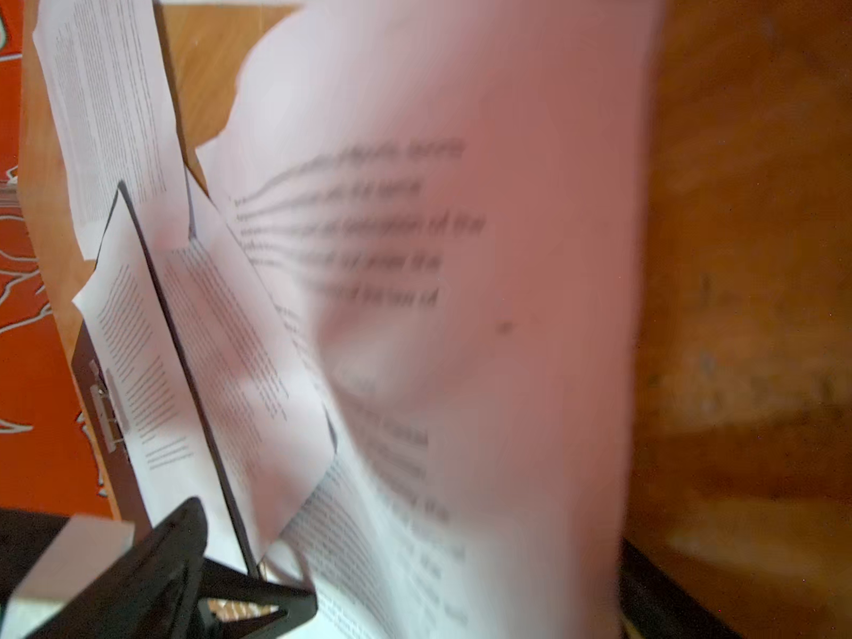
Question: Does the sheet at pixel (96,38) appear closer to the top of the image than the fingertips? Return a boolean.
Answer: True.

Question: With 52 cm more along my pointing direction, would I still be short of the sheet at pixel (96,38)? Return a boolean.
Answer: false

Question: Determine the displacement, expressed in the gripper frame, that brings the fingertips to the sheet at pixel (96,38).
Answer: Move 7.9 in left, 5.3 in up and 9.9 in forward.

